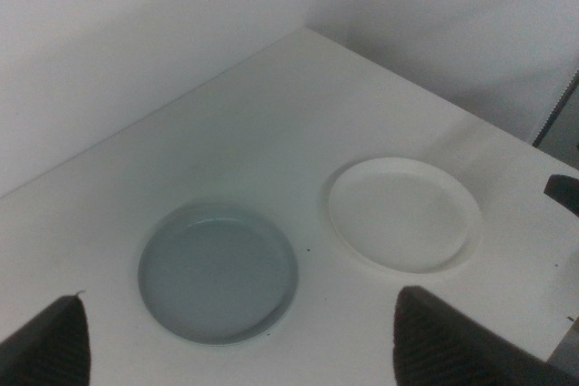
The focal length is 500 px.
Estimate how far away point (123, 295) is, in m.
0.58
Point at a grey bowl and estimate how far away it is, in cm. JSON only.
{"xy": [217, 272], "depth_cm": 59.5}
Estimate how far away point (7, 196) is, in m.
0.69
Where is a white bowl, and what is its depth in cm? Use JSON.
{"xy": [405, 213], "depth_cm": 63.7}
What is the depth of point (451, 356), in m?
0.09
